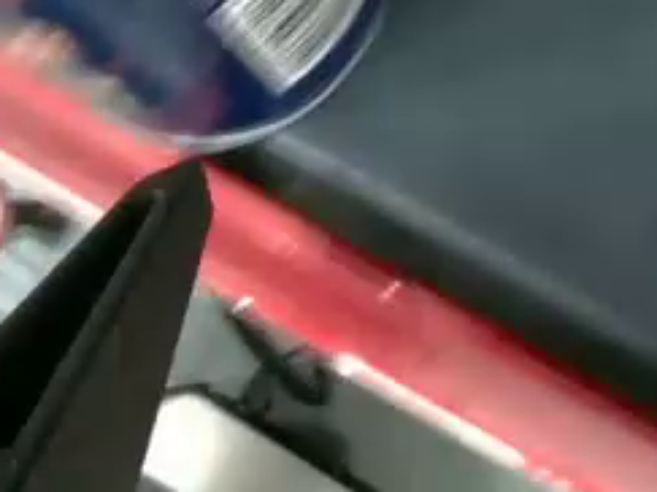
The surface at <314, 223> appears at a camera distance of 16.4 centimeters.
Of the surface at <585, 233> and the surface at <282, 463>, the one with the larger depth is the surface at <282, 463>.
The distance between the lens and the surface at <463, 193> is 15.4 centimeters.
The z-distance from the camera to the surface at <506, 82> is 15.7 centimeters.
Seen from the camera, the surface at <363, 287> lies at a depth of 16.2 centimeters.
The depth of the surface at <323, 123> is 16.2 centimeters.
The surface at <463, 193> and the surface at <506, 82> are 2.2 centimeters apart.
